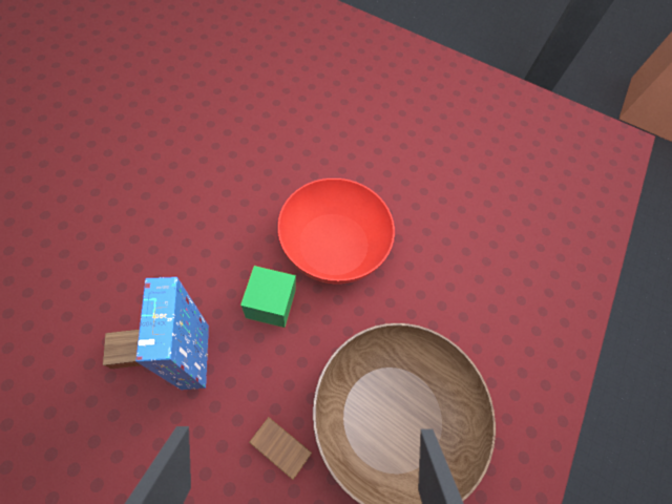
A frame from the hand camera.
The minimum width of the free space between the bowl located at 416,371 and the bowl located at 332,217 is 0.061 meters.
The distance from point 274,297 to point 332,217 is 0.149 meters.
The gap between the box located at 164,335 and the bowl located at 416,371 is 0.116 meters.
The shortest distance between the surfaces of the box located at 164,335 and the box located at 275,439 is 0.073 meters.
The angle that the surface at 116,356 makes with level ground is 0 degrees.
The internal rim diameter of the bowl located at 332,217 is 0.134 meters.
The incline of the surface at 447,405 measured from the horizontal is 38 degrees.
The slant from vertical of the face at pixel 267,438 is 90 degrees.
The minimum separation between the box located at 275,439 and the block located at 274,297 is 0.098 meters.
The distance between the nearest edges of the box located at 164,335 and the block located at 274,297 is 0.042 meters.
